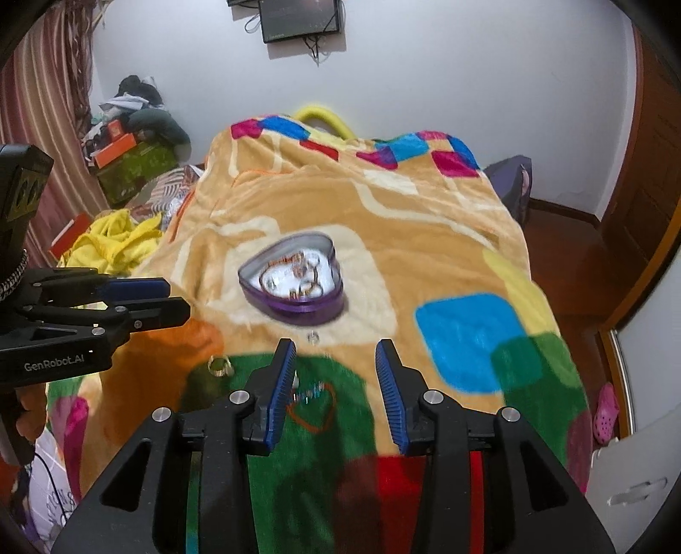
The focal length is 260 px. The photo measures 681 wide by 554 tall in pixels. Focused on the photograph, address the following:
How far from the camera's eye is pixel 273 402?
0.246 ft

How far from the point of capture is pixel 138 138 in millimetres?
1088

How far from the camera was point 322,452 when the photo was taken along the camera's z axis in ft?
0.47

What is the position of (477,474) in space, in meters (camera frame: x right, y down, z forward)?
(0.088, 0.123, 0.115)

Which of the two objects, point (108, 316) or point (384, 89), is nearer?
point (108, 316)

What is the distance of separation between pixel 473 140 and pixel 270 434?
63.02 inches

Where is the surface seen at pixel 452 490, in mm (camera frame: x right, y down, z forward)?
(26, 48, 41)

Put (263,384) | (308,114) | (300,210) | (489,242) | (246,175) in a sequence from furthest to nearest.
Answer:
1. (308,114)
2. (246,175)
3. (489,242)
4. (300,210)
5. (263,384)

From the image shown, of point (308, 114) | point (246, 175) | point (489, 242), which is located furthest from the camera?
point (308, 114)

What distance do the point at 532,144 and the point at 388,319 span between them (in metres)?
1.63

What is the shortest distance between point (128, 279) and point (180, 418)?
0.13m

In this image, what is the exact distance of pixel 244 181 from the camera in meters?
0.54

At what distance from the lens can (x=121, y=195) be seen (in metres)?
1.23

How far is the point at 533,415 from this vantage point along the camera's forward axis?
0.461 feet

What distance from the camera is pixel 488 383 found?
6.50 inches

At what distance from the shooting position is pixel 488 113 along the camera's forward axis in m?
1.07

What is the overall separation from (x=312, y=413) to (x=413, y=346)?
9.3 centimetres

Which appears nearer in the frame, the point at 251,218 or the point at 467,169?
the point at 251,218

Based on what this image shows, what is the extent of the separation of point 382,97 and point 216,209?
1135 mm

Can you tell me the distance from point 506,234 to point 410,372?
1.529 feet

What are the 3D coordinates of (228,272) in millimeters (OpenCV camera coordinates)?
(-126, -6, 279)

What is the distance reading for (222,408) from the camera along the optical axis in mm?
67
